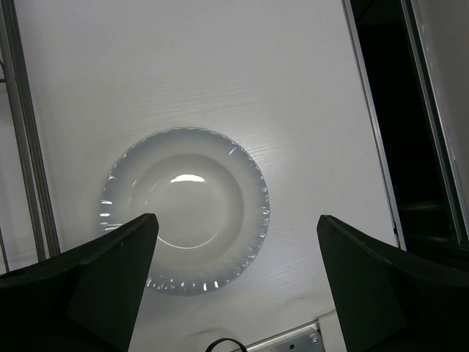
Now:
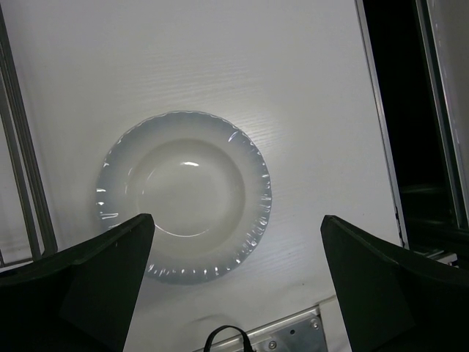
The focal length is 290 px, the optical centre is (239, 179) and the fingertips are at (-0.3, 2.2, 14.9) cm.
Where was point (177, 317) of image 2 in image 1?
[177, 330]
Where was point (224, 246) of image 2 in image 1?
[224, 258]
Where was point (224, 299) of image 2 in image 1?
[224, 313]
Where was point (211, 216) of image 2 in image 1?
[211, 228]
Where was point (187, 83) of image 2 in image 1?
[189, 102]
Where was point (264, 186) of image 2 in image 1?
[263, 199]
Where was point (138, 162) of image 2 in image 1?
[142, 175]
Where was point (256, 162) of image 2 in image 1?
[255, 176]
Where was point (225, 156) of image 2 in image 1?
[224, 170]
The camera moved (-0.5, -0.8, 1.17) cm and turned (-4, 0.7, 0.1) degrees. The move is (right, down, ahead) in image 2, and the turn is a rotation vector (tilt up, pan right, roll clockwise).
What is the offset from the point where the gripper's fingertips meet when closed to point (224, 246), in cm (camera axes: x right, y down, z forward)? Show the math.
Match in image 1: (224, 258)
Lens distortion: small
Corrected for the turn = (224, 258) rotated by (4, -0.7, -0.1) degrees = (221, 237)
Parallax in y = 237 - 246 = -9 px, too small to triangulate
Depth by eye: about 32.3 cm
Right of the camera = (x - centre x) * depth / focal length = (224 - 239) * 32.3 / 290 = -1.7 cm
Down from the camera = (y - centre y) * depth / focal length = (246 - 179) * 32.3 / 290 = 7.5 cm
From the fingertips = (right, down, depth) - fingertips = (-1.7, 7.5, 32.3) - (-0.3, 2.2, 14.9) = (-1.4, 5.3, 17.4) cm
Between the fingers? no
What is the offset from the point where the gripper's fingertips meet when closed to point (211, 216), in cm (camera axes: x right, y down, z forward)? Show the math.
Match in image 1: (211, 228)
Lens distortion: small
Corrected for the turn = (211, 228) rotated by (4, -0.7, -0.1) degrees = (208, 207)
Parallax in y = 207 - 216 = -9 px, too small to triangulate
Depth by eye: about 33.9 cm
Right of the camera = (x - centre x) * depth / focal length = (211 - 239) * 33.9 / 290 = -3.3 cm
Down from the camera = (y - centre y) * depth / focal length = (216 - 179) * 33.9 / 290 = 4.3 cm
From the fingertips = (right, down, depth) - fingertips = (-3.3, 4.3, 33.9) - (-0.3, 2.2, 14.9) = (-3.0, 2.1, 19.0) cm
Between the fingers? no
